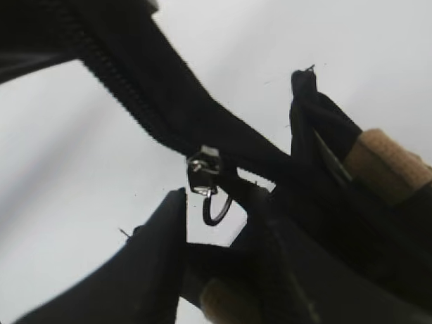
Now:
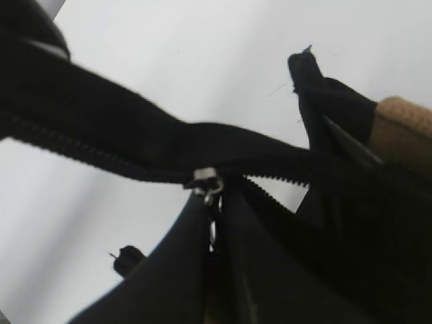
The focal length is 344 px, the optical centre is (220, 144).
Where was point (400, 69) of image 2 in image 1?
[377, 99]
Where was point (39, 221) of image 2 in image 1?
[0, 165]
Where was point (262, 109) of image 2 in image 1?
[246, 107]
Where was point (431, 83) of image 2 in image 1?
[400, 119]
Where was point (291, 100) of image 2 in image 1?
[275, 105]
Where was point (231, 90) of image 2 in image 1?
[221, 81]
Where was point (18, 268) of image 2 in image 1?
out of view
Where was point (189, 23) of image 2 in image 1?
[193, 6]
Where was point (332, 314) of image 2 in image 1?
on the gripper
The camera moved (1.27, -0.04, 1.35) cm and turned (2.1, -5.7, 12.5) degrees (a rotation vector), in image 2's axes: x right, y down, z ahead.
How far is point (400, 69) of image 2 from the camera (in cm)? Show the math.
Same point in image 1: (377, 99)
Lens distortion: small
With the camera's turn undone = (377, 99) rotated by (-2.1, 5.7, -12.5) degrees = (406, 72)
Shift in x = 406 - 400 = 6 px, too small to triangulate
Depth by eye ≈ 28.5 cm
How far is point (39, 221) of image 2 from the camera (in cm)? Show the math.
Same point in image 1: (0, 165)
Lens distortion: small
With the camera's turn undone = (0, 165) rotated by (-2.1, 5.7, -12.5) degrees = (55, 217)
Shift in x = 55 - 39 = 16 px
Pixels from centre = 55 - 220 = -165 px
Depth = (focal length * move right - pixels from centre * move ahead) / shift = (344 * 1.27 - (-165) * 1.35) / 16 = (436.88 - (-222.75)) / 16 = 659.63 / 16 = 41.2 cm
